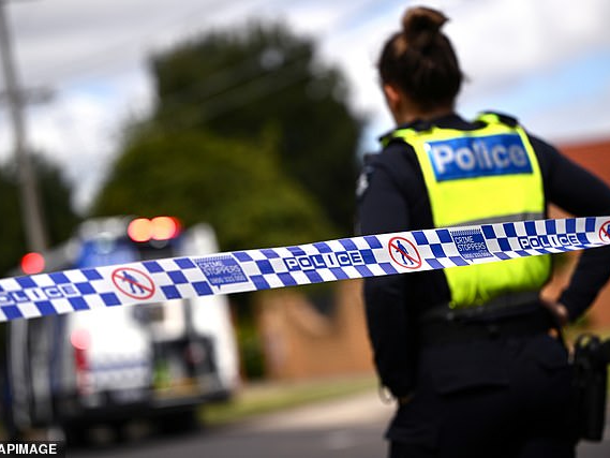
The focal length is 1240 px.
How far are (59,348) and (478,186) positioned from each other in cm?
1325

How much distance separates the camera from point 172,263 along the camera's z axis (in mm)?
3347

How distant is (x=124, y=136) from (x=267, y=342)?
580 inches

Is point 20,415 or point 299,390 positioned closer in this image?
point 20,415

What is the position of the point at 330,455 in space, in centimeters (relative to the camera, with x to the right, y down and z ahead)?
(25, 223, 1222)

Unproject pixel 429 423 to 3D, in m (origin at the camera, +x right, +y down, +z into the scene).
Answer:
(0.33, 0.52, 3.32)

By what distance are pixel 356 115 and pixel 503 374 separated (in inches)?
1960

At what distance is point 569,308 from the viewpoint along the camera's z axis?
147 inches

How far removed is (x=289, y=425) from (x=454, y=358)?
1454 centimetres

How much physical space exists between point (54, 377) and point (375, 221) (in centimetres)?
1347

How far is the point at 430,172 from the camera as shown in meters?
3.47

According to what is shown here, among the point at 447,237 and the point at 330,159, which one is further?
the point at 330,159

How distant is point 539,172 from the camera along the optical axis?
3621mm

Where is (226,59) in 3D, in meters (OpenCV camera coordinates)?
(-3.28, -7.11, 52.04)

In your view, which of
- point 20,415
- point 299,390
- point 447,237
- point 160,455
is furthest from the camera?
point 299,390

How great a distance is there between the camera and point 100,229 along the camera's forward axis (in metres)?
16.5

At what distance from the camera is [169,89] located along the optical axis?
51486 millimetres

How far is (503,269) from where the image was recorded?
11.3 ft

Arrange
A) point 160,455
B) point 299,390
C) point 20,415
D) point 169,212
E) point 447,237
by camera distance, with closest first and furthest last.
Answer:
point 447,237 < point 160,455 < point 20,415 < point 299,390 < point 169,212

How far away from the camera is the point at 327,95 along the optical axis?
169 feet

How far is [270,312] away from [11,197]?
1719 centimetres

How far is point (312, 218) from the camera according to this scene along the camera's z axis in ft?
129

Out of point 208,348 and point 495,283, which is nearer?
point 495,283
